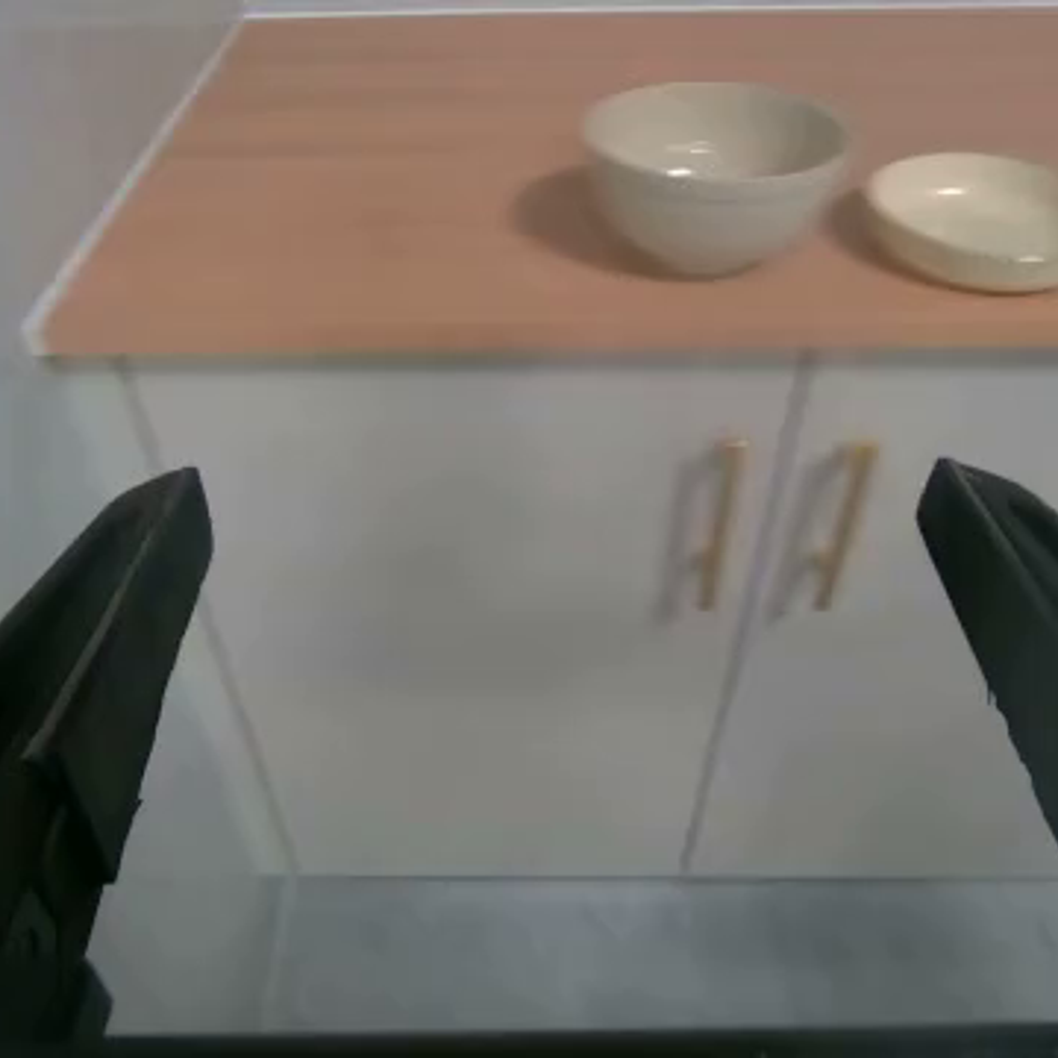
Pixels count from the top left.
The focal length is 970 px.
With the small bowl at column 715, row 201 as the fixed target, is the handle moved down or up in the image?
a: up
b: down
=> a
Is the small bowl at column 715, row 201 too wide to grasp if the fingers open to 80 mm?
a: Yes
b: No
=> a
